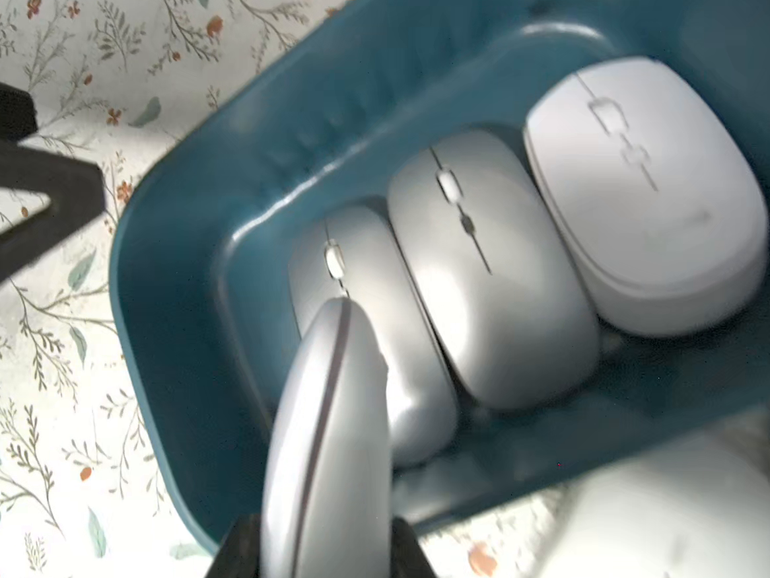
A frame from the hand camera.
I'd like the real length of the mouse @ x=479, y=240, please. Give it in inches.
Approximately 4.2 inches
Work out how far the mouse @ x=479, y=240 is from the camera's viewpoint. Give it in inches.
Approximately 6.9 inches
